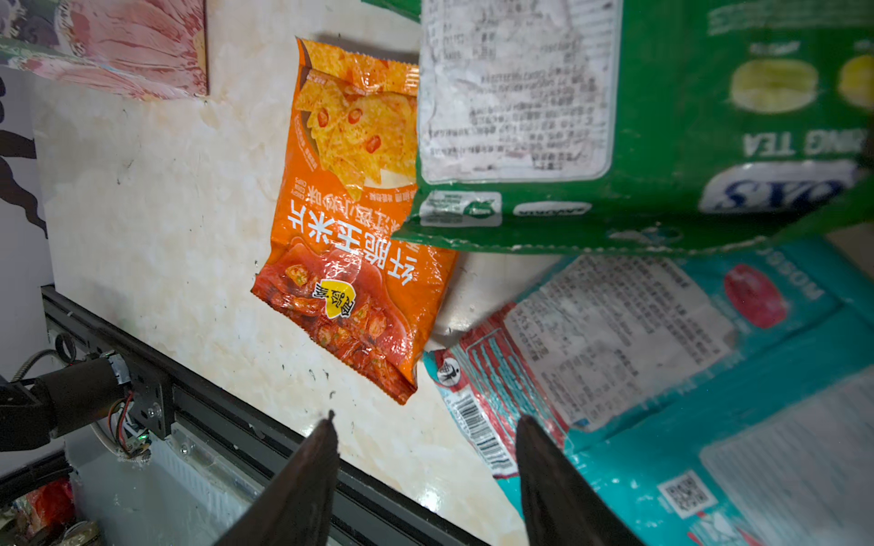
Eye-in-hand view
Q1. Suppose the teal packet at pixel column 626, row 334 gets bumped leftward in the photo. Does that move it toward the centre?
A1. Yes.

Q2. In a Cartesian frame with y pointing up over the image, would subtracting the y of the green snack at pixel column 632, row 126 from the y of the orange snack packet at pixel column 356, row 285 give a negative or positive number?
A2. Negative.

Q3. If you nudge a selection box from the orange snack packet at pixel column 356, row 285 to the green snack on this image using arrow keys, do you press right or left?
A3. Right.

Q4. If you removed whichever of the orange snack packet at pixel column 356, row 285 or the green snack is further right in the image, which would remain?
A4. The orange snack packet.

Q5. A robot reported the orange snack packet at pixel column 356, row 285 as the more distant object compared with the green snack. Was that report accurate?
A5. Yes.

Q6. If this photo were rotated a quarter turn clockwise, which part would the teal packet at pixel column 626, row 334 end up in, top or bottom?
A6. Bottom.

